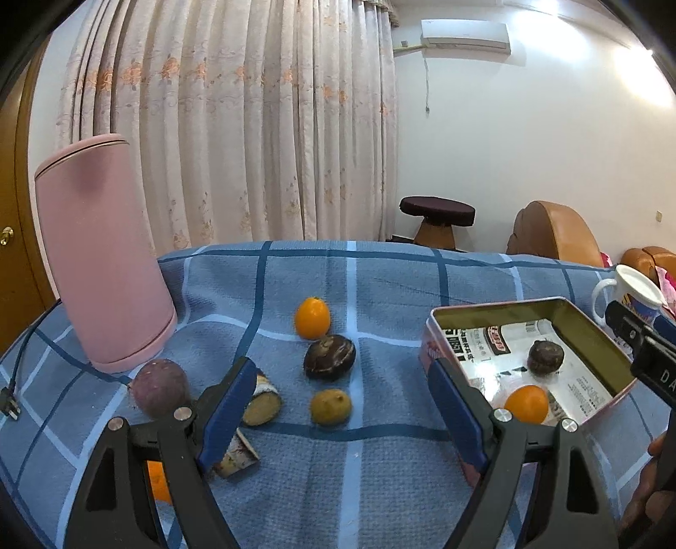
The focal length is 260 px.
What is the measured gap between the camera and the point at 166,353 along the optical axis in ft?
0.707

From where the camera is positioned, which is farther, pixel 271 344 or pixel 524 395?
pixel 271 344

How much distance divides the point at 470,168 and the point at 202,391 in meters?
2.540

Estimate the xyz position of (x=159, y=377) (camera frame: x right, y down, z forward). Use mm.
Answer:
(-128, 61, 143)

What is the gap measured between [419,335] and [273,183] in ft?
3.989

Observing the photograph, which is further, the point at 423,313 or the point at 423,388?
the point at 423,313

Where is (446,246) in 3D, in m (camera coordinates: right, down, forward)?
(0.861, -0.363, 1.975)

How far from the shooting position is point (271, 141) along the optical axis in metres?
1.117

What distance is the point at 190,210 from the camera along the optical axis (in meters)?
0.897

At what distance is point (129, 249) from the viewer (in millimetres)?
185

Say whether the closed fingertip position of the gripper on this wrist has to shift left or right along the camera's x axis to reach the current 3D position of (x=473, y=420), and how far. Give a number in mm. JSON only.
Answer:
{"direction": "right", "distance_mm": 44}

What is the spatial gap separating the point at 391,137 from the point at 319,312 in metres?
2.341

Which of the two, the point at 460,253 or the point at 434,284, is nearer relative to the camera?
the point at 434,284

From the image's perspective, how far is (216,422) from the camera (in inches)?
2.77

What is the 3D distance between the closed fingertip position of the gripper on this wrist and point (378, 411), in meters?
0.072

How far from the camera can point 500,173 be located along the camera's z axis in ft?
6.070

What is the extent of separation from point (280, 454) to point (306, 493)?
0.034 meters

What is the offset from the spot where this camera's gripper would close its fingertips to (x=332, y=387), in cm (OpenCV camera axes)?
(-0.6, 4.3, 7.0)

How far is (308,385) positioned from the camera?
0.202 m

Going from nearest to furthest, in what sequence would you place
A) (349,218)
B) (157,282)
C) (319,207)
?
(157,282) < (319,207) < (349,218)

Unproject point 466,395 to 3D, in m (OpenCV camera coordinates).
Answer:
(0.046, 0.038, 0.082)

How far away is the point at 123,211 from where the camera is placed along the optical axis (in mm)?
170

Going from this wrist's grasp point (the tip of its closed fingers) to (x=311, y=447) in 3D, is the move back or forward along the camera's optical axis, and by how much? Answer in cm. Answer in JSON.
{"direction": "forward", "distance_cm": 2.0}

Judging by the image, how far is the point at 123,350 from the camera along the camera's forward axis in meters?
0.189

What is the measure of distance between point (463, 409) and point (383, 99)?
241.5cm

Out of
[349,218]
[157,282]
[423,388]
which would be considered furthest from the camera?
[349,218]

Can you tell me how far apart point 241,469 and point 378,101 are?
2.376 meters
